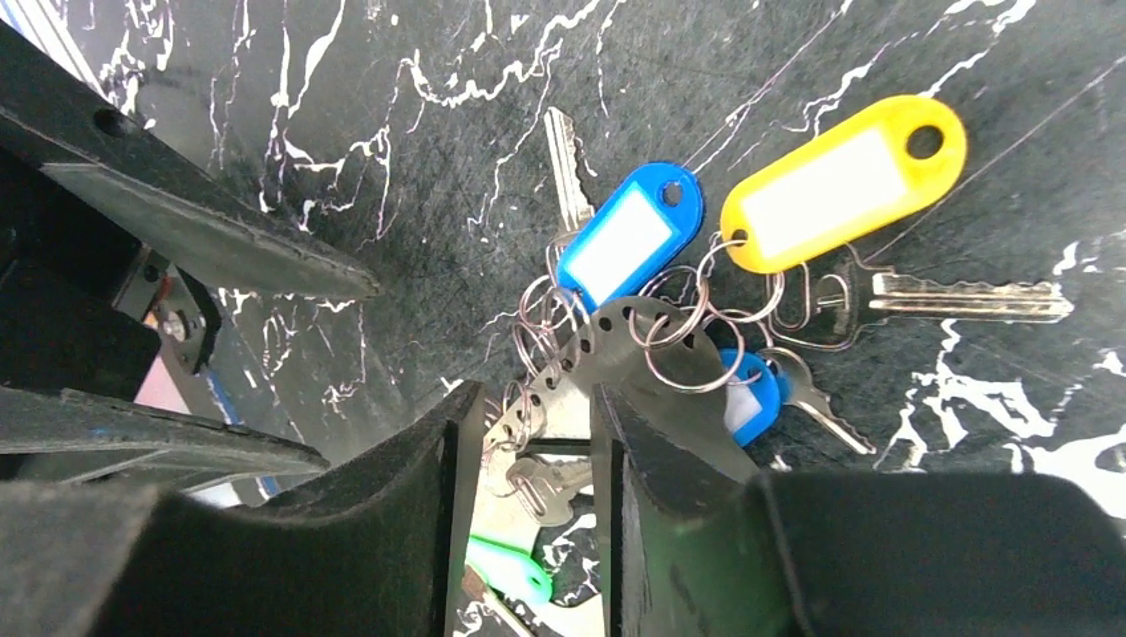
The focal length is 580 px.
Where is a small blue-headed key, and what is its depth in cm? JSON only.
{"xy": [647, 222], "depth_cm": 14.1}
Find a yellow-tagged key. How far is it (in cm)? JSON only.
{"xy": [850, 182], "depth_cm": 11.2}
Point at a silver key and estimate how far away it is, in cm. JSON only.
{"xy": [807, 398], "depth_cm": 13.2}
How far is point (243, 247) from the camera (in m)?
0.168
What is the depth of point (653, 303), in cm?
14.4
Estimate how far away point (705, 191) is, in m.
0.135
